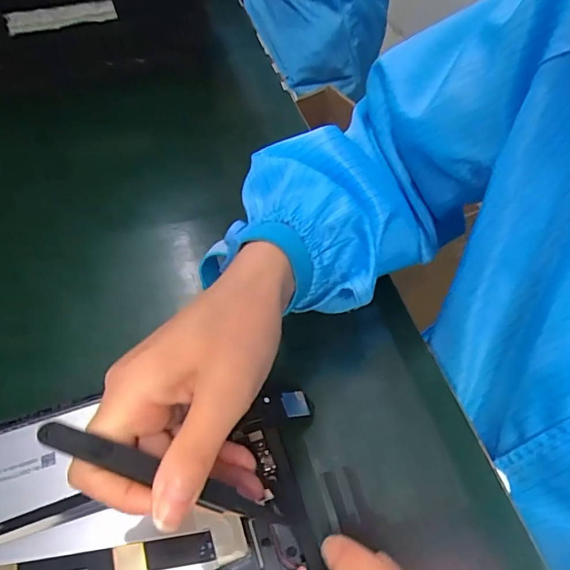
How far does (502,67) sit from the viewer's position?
238 millimetres

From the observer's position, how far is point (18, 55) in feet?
1.68

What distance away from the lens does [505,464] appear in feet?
0.92

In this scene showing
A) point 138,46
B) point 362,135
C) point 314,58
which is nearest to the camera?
point 362,135

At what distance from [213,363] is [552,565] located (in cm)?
22.7

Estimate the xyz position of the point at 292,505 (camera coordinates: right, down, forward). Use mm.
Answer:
(4, 117, 244)

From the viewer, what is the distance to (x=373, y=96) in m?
0.31

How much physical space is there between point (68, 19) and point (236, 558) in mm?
548

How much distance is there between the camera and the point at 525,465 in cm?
26.6

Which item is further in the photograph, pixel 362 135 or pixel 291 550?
pixel 362 135

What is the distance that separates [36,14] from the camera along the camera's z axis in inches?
19.23

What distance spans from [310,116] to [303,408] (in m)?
0.66

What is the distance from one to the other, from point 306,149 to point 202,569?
0.24 meters

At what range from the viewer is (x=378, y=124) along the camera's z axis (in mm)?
313

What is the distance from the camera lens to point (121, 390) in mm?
186

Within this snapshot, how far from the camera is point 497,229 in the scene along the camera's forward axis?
0.839 ft

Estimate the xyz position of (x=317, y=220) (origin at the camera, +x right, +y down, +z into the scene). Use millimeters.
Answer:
(18, -37, 261)

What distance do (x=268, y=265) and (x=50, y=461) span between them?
169 millimetres

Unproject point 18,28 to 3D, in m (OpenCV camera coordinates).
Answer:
(-0.288, -0.277, 0.495)

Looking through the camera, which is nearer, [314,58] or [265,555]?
[265,555]

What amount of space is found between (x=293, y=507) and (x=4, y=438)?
175 millimetres

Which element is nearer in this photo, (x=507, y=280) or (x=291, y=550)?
(x=291, y=550)

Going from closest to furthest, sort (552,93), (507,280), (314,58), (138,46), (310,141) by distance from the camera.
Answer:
(552,93) < (507,280) < (310,141) < (138,46) < (314,58)
